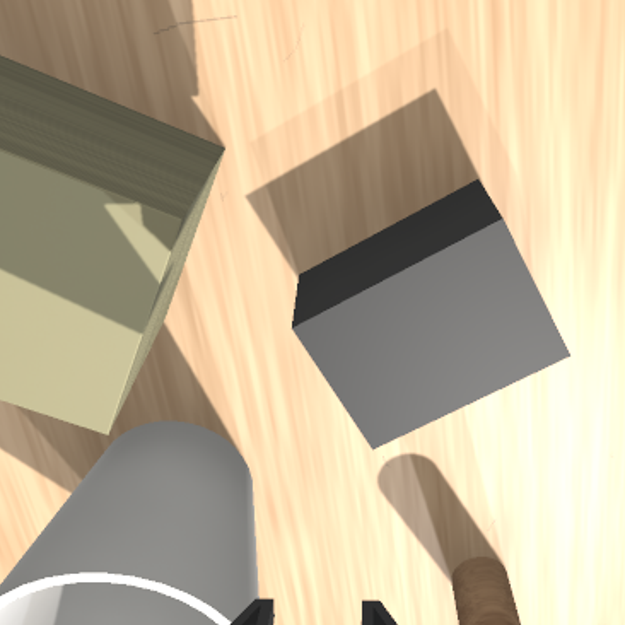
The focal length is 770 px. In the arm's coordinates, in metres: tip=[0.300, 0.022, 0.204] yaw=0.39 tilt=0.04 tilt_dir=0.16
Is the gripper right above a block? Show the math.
Block: pixel (426, 316)
Going straight down, the gripper lands at: (328, 336)
Offset right in the picture ≈ 0.029 m
Offset up in the picture ≈ 0.026 m
Picture right, in the arm's axes = (cos(yaw), sin(yaw)) = (cos(0.39), sin(0.39)) = (0.925, 0.380)
Picture up, in the arm's axes = (-sin(yaw), cos(yaw)) = (-0.380, 0.925)
Move = offset right × picture right + offset up × picture up = 0.029 × (0.925, 0.380) + 0.026 × (-0.380, 0.925) = (0.017, 0.035) m
Target = tip + move = (0.300, 0.022) + (0.017, 0.035) = (0.317, 0.057) m
Distance to move = √(0.017² + 0.035²) = 0.039 m
Lined up (within 0.02 m)? 0.039 ≥ 0.02, so no
